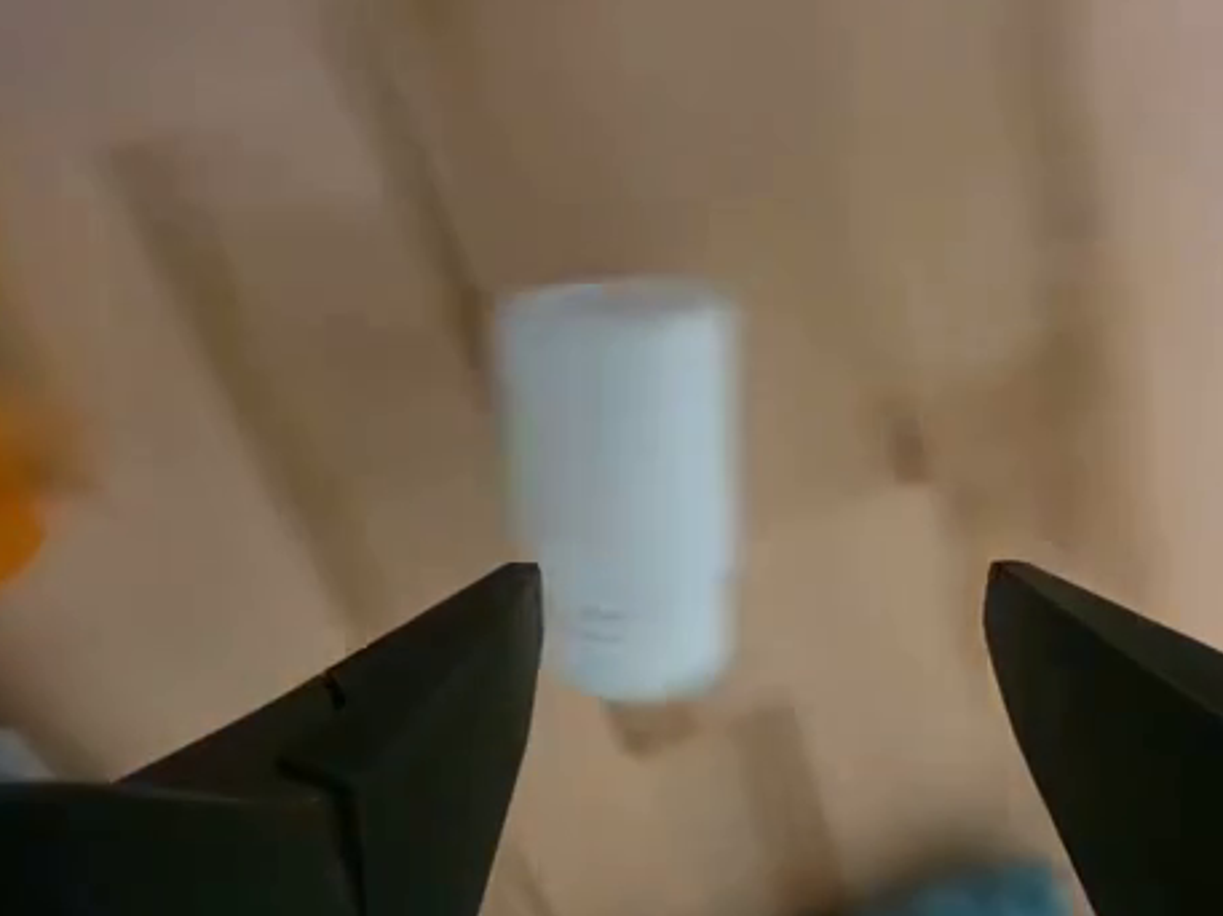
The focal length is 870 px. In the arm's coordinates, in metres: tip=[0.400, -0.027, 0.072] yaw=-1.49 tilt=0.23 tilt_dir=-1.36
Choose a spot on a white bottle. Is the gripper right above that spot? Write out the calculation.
White bottle: pixel (616, 349)
Spot straight below the gripper: (696, 475)
Gap right in the picture ≈ -0.014 m
Gap up in the picture ≈ 0.024 m
Picture right, in the arm's axes = (cos(yaw), sin(yaw)) = (cos(-1.49), sin(-1.49)) = (0.081, -0.997)
Picture up, in the arm's axes = (-sin(yaw), cos(yaw)) = (0.997, 0.081)
Move = gap right × picture right + gap up × picture up = -0.014 × (0.081, -0.997) + 0.024 × (0.997, 0.081) = (0.023, 0.016) m
New position = tip + move = (0.400, -0.027) + (0.023, 0.016) = (0.423, -0.011) m
Length of the move = √(0.023² + 0.016²) = 0.028 m
Lined up (within 0.02 m)? 0.028 ≥ 0.02, so no
